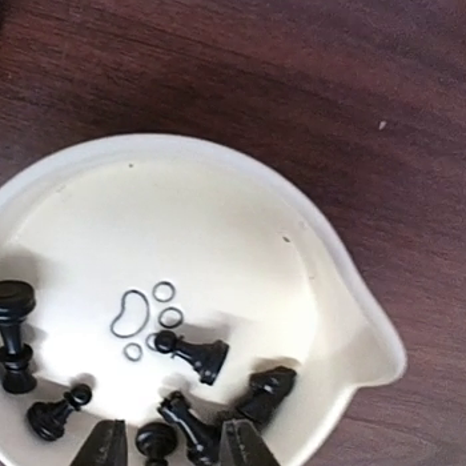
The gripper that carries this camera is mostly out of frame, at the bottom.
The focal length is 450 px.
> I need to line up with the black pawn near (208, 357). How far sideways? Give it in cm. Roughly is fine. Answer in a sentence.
With respect to the gripper tips, the lateral displacement of the black pawn near (208, 357) is 1cm right.
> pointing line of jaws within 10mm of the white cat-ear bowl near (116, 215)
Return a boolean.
false
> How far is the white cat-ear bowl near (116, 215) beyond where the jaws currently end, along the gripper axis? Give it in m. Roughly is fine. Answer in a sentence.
Moving straight along its axis, the tool tip reaches the level of the white cat-ear bowl near (116, 215) after 0.07m.
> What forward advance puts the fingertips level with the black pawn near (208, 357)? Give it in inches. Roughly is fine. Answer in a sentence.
The forward distance from the fingertips along the gripper's pointing direction to the black pawn near (208, 357) is 2in.
